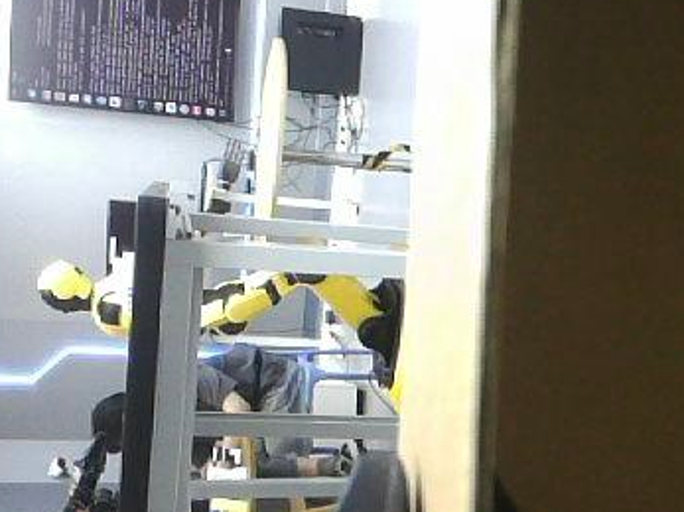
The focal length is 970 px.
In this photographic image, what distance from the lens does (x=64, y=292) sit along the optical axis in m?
3.402

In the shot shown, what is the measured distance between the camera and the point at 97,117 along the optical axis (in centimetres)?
588.6

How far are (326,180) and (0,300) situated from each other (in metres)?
2.034

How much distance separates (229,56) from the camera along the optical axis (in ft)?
19.485

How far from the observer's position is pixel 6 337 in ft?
19.540

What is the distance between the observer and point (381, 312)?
3616 millimetres

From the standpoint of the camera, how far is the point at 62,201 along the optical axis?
5.909m

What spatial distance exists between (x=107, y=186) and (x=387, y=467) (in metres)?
5.998

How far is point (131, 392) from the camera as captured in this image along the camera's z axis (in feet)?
5.781

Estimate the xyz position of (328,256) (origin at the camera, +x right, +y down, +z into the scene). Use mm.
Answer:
(-23, 2, 1649)

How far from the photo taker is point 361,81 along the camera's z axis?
226.93 inches

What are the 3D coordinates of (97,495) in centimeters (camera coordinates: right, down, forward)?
(-60.4, 59.7, 248.0)

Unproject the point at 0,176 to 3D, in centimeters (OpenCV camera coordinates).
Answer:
(-195.9, -46.0, 584.0)

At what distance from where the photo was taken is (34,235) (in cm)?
591.1
